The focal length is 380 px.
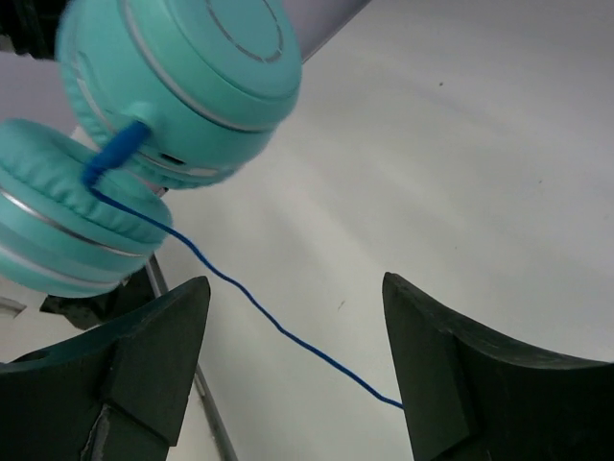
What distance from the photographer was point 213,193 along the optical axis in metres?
0.635

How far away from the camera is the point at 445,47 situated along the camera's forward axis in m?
0.546

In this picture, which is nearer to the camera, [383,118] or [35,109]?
[383,118]

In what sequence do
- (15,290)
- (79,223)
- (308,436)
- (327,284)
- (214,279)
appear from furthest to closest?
(15,290)
(214,279)
(327,284)
(308,436)
(79,223)

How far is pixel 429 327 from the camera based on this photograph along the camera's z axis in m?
0.093

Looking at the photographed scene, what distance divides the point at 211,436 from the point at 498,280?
0.341 metres

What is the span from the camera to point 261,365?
429 mm

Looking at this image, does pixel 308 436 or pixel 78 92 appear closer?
pixel 78 92

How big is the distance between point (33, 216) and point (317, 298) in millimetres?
336

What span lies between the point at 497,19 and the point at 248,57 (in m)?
0.552

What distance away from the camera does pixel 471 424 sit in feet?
0.229

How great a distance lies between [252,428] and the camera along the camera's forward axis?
0.396 metres

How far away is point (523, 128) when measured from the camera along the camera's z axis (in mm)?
422

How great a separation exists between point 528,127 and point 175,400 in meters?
0.452

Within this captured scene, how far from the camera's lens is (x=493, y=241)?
0.375 meters

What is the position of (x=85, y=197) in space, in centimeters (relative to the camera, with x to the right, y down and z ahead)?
(-8.2, -1.3, 13.7)

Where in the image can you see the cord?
(240, 288)

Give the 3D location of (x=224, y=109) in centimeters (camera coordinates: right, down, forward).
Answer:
(-2.7, -3.9, 11.8)
